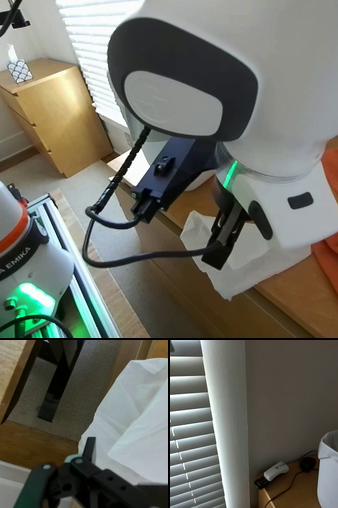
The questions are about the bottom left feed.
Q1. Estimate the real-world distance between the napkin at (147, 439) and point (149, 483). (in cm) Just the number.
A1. 6.4

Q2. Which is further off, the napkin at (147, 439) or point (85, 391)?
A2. point (85, 391)

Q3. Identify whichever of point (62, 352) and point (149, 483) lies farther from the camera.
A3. point (62, 352)

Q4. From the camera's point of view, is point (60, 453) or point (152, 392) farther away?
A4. point (60, 453)

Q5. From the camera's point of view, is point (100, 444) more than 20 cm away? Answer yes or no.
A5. Yes

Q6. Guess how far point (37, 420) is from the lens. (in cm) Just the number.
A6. 99.2

